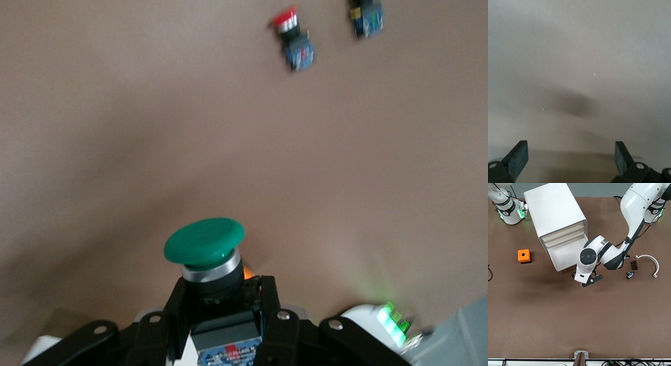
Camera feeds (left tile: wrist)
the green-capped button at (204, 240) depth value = 14 centimeters
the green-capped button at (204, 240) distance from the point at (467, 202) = 71 centimeters
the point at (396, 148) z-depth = 54 centimeters
